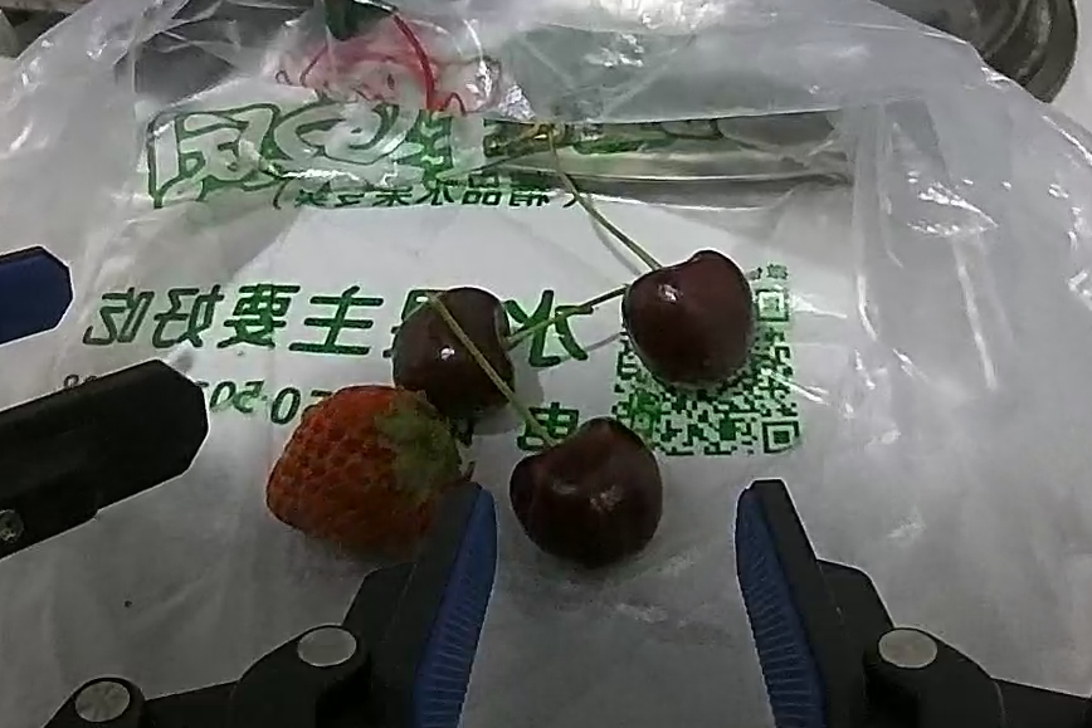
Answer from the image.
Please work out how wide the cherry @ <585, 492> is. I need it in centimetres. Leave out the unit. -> 2.7
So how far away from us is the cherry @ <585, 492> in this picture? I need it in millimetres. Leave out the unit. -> 131
